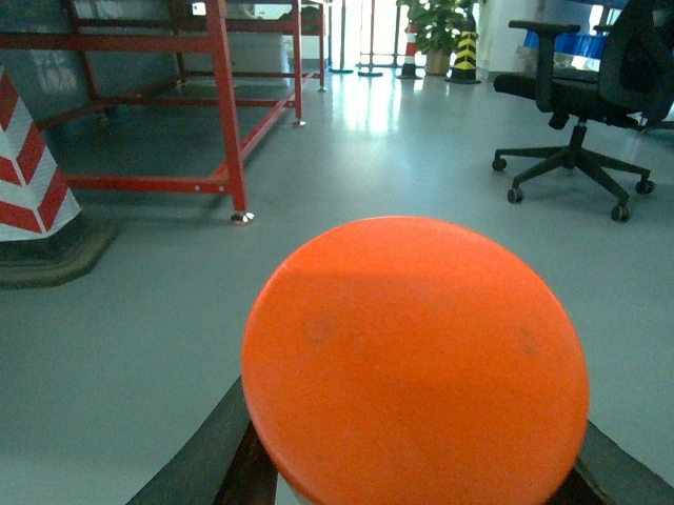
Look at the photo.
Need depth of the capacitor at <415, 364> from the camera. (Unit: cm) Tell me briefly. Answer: 6.1 cm or so.
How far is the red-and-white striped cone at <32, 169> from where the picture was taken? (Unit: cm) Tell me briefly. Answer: 109.8 cm or so.
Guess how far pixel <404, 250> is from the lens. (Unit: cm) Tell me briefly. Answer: Estimated at 6.5 cm.
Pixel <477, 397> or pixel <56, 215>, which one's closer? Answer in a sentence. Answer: That would be pixel <477, 397>.
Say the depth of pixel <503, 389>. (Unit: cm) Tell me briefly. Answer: 6.0 cm, roughly.
